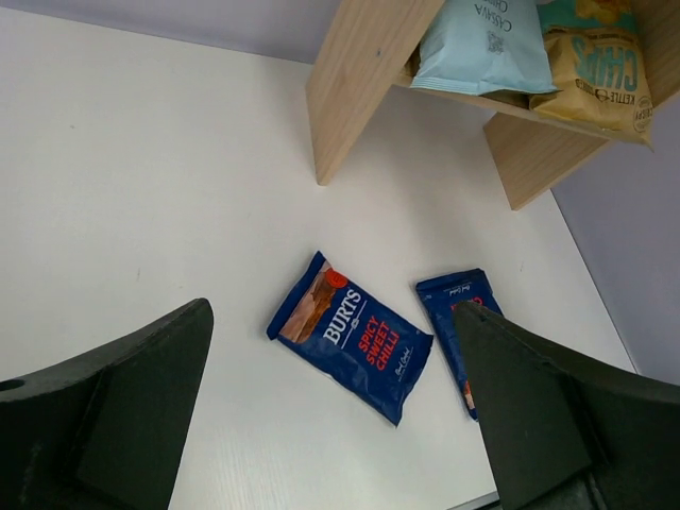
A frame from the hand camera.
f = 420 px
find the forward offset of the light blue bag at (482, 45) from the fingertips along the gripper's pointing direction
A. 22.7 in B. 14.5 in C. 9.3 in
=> B
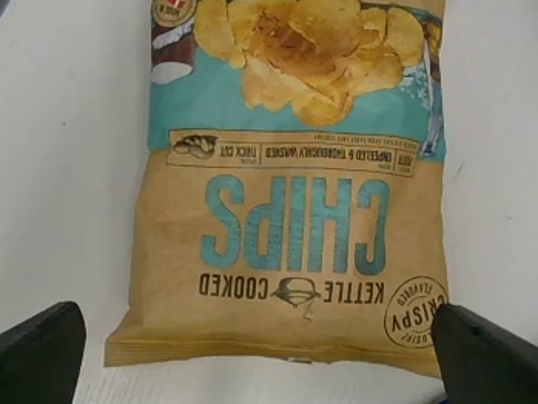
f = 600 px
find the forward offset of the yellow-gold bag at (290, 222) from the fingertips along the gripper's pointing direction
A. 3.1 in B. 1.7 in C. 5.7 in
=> C
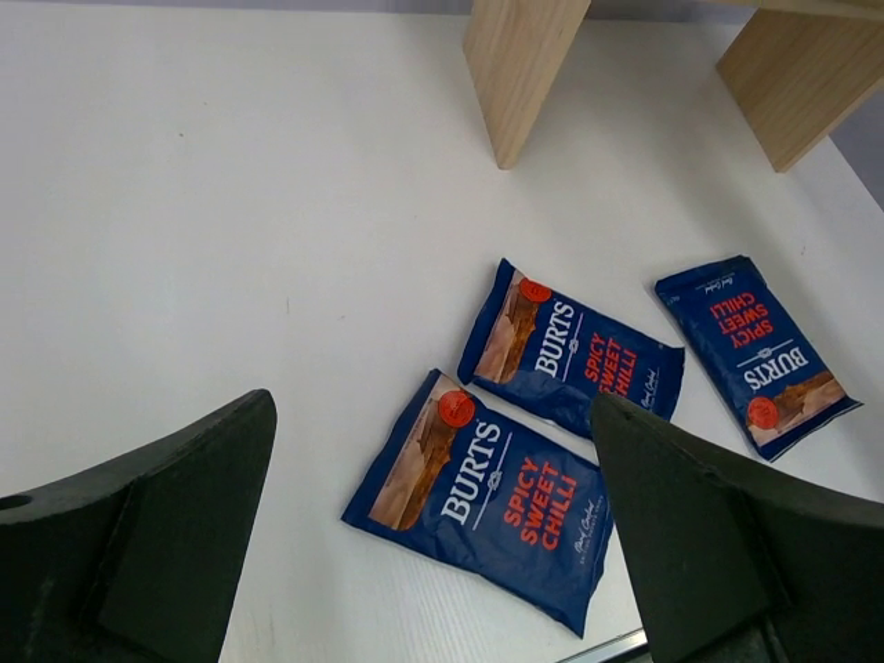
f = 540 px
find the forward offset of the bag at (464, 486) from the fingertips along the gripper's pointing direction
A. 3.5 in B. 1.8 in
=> A
